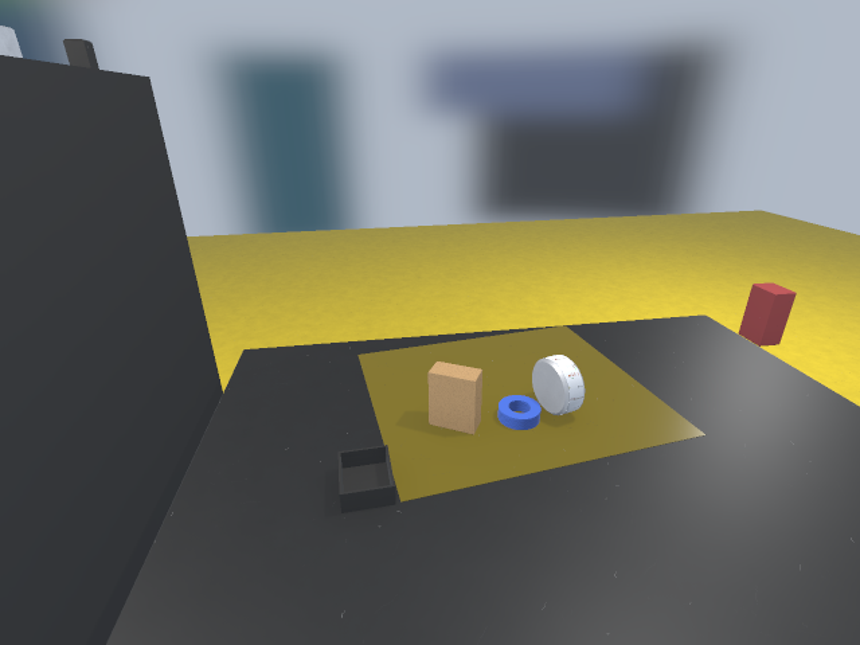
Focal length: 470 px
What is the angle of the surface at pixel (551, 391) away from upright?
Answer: ~0°
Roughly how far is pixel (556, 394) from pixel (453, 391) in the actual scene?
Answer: ~151 millimeters
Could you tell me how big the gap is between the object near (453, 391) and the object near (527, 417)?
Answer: ~27 millimeters
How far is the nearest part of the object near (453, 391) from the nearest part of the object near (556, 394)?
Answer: ~99 millimeters
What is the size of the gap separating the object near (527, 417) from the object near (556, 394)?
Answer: ~13 millimeters
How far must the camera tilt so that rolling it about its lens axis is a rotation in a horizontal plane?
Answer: ~65°
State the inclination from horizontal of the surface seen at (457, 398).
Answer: ~90°
